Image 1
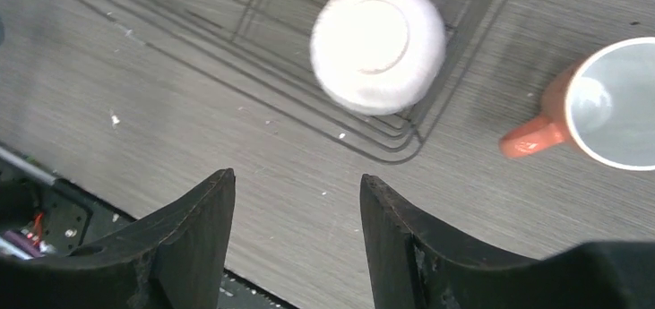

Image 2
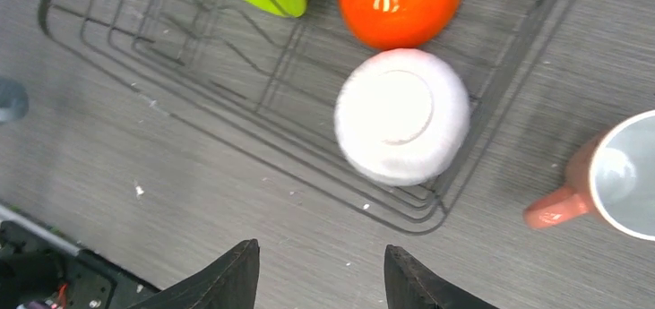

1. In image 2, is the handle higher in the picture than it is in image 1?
No.
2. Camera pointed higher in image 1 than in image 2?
No.
